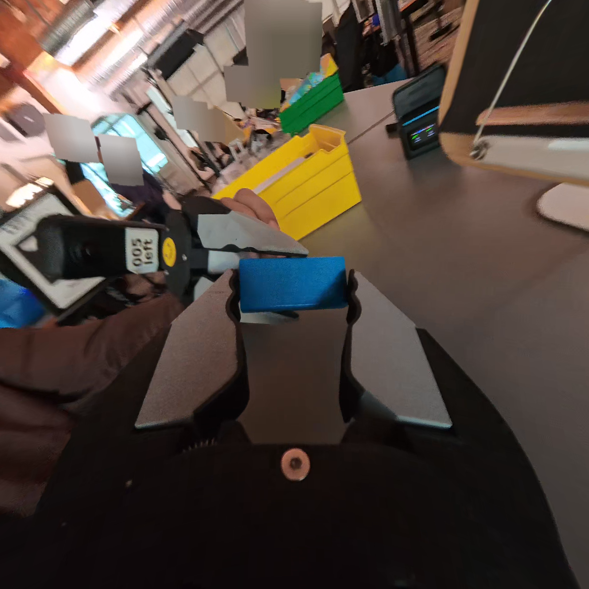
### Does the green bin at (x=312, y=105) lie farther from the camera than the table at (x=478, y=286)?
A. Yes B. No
A. Yes

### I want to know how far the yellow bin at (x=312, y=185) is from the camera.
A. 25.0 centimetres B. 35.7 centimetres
B. 35.7 centimetres

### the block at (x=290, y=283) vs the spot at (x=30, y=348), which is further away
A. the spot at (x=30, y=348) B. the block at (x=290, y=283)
A. the spot at (x=30, y=348)

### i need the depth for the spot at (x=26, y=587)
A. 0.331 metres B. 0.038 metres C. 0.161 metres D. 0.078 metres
B. 0.038 metres

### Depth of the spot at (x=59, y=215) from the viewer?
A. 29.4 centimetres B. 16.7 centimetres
B. 16.7 centimetres

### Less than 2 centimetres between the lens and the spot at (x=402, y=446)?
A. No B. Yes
A. No

